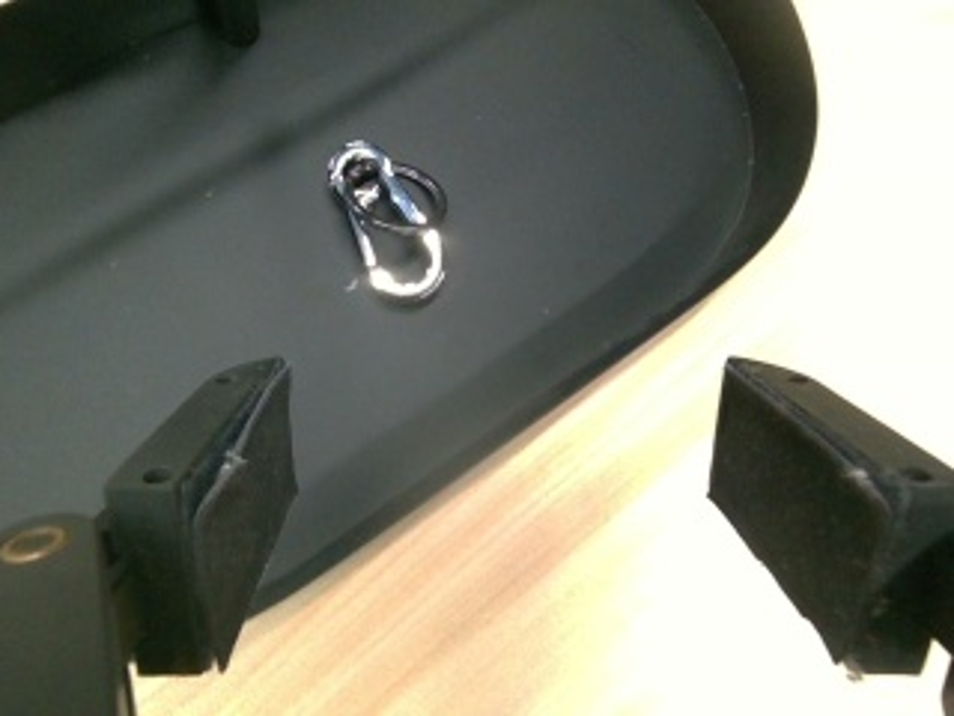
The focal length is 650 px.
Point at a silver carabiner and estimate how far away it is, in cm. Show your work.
Pixel: (365, 174)
Edge pixels: (368, 145), (429, 294)
Span in the image = sqrt((429 - 368)^2 + (294 - 145)^2) = 161 px
Physical span: about 4.9 cm
Depth = focal length * physical span / span in the image = 650 * 4.9 / 161 = 19.8 cm
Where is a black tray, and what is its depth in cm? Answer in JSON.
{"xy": [84, 243], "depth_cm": 17.4}
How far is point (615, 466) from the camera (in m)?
0.19
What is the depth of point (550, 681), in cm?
17.9
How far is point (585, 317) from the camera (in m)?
0.20
